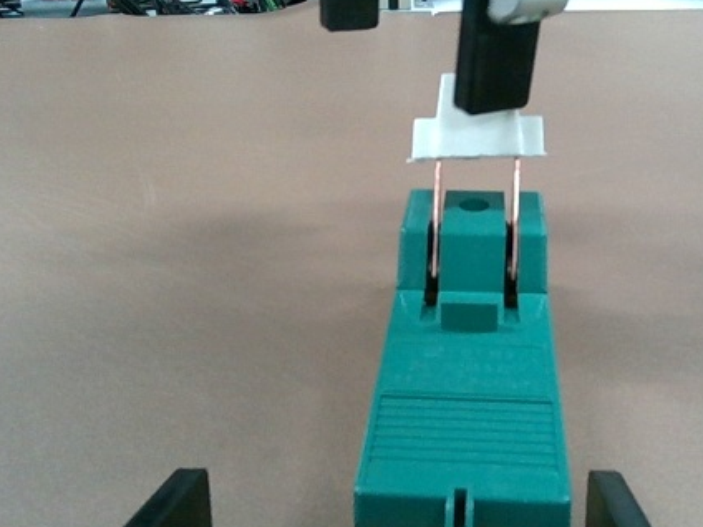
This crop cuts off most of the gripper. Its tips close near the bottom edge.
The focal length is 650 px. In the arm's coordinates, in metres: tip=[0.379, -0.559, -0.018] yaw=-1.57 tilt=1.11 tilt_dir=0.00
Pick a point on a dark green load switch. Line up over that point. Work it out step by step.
Dark green load switch: at (470, 411)
Going straight down, the gripper lands at: (399, 510)
Gap right in the picture ~ 0.018 m
Gap up in the picture ~ -0.006 m, ignoring height (the point only appears above the landing spot because of the viewpoint)
Picture right, in the arm's axes = (cos(yaw), sin(yaw)) = (cos(-1.57), sin(-1.57)) = (0.001, -1.000)
Picture up, in the arm's axes = (-sin(yaw), cos(yaw)) = (1.000, 0.001)
Move = gap right * picture right + gap up * picture up = 0.018 * (0.001, -1.000) + (-0.006) * (1.000, 0.001) = (-0.006, -0.018) m
Goal = tip + move = (0.379, -0.559) + (-0.006, -0.018) = (0.373, -0.577) m
Distance to move = sqrt((-0.006)**2 + (-0.018)**2) = 0.019 m
Lined up before moving (within 0.02 m)? 0.019 < 0.02, so yes
